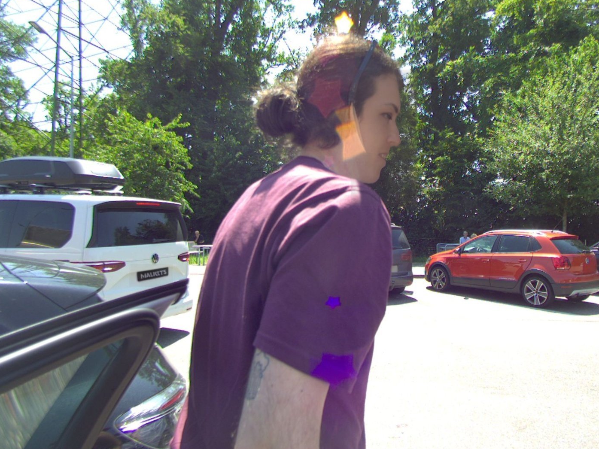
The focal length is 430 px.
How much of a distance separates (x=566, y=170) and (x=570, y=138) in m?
1.17

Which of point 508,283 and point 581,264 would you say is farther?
point 508,283

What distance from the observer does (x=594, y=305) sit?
24.9ft

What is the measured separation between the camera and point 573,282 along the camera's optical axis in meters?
7.33

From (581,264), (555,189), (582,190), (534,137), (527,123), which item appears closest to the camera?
(581,264)

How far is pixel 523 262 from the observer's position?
8.05 m

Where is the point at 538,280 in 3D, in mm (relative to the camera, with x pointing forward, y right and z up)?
(7970, 5155, -1086)

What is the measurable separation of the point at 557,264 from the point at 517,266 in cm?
77

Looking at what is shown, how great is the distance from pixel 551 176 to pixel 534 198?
7.16ft

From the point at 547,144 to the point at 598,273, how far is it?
916 cm

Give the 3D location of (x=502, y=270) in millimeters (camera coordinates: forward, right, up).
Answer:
(8450, 4669, -922)

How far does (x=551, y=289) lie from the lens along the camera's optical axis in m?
7.52

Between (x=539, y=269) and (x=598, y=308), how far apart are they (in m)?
1.24

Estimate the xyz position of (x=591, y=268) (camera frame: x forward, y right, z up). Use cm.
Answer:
(758, 601, -82)

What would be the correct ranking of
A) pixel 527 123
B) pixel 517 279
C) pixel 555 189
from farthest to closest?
pixel 527 123 > pixel 555 189 > pixel 517 279

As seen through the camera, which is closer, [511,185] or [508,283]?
[508,283]

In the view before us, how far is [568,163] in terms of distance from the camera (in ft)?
52.1

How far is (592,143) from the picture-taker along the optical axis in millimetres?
15020

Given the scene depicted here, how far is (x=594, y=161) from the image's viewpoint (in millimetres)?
14369

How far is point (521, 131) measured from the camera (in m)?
17.2

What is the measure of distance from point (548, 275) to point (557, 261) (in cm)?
32

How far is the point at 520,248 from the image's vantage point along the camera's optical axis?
8.21m
